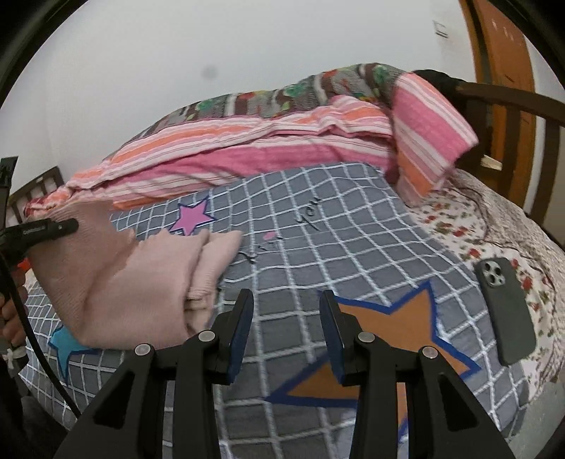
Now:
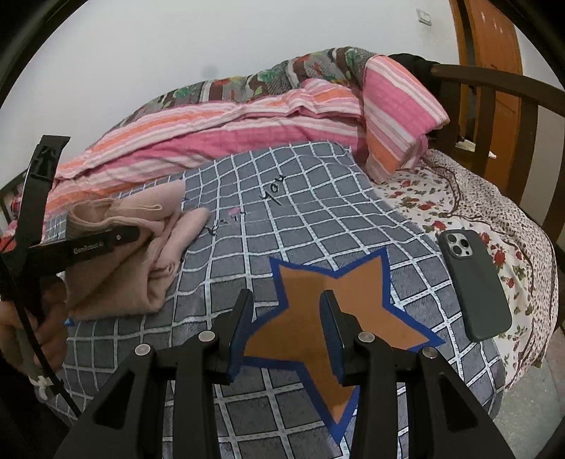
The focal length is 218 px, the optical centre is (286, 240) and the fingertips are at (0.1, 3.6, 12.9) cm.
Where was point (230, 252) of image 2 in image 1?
[275, 285]
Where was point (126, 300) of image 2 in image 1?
[158, 331]
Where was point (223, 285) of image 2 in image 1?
[274, 324]
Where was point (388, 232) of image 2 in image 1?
[429, 262]
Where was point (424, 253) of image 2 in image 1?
[463, 283]
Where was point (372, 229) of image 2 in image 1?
[414, 260]
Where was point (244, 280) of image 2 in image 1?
[295, 318]
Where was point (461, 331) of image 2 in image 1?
[495, 357]
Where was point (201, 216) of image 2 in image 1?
[235, 240]
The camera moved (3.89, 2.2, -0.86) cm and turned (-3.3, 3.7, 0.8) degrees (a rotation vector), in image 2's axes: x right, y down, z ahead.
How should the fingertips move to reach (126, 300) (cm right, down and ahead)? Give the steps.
Same point in image 1: (158, 331)
Lens distortion: too large to triangulate
Estimated depth ≈ 17.6 cm
Right of the camera ≈ -16.7 cm
Down from the camera ≈ 6.2 cm
Offset = (right, down, depth) - fingertips = (-16.7, 6.2, 17.6) - (0.1, 3.6, 12.9) = (-16.8, 2.6, 4.7) cm
Between the fingers? no
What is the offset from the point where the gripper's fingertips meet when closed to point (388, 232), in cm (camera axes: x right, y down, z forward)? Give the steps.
Same point in image 1: (429, 262)
Lens distortion: too large to triangulate
Estimated depth ≈ 25.5 cm
Right of the camera ≈ 12.9 cm
Down from the camera ≈ -1.0 cm
Offset = (right, down, depth) - fingertips = (12.9, -1.0, 25.5) - (0.1, 3.6, 12.9) = (12.8, -4.6, 12.6) cm
Between the fingers? no
